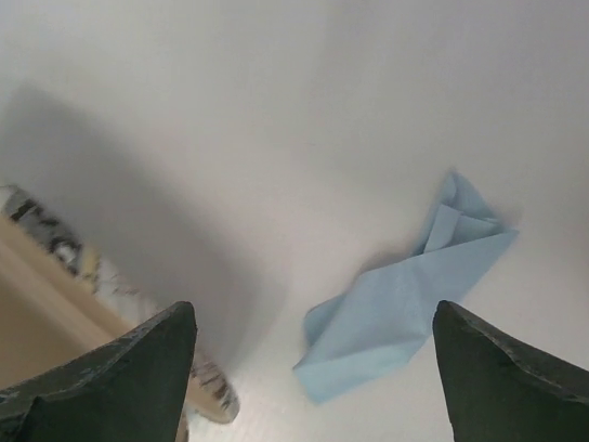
**Question:** so is the light-blue cloth located at x=365, y=327 left of the tool tip or what
Write 1 for yes and 0 for no.
**Answer:** 0

**Question:** fingertips to the light-blue cloth located at x=365, y=327, forward component along the gripper's pointing direction only?
**Answer:** 3.3 centimeters from the fingertips.

